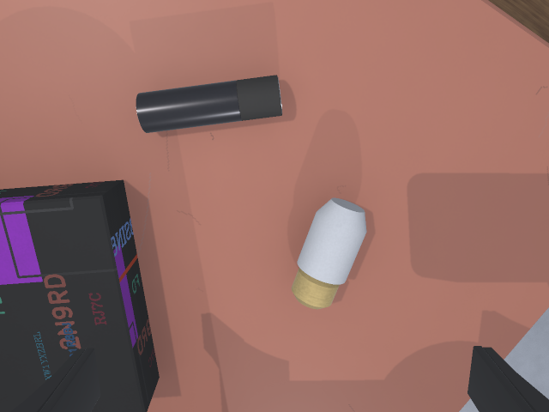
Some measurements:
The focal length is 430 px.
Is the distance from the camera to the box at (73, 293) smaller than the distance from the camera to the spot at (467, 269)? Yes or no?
yes
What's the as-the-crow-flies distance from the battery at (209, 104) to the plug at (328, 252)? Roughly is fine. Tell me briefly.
Best guess: 7 centimeters.
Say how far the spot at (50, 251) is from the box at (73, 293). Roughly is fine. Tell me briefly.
My estimate is 2 centimeters.
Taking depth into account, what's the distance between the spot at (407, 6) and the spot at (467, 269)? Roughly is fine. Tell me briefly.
11 centimeters
